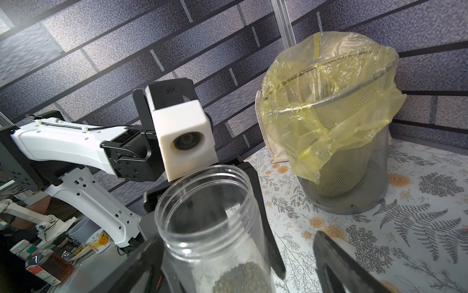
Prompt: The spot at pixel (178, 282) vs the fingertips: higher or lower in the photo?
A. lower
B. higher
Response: A

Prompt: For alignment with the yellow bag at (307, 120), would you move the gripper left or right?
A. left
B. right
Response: B

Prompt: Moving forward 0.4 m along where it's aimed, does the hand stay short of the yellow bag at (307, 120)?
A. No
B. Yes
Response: A

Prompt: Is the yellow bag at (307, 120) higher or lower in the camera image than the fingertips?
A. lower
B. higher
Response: B

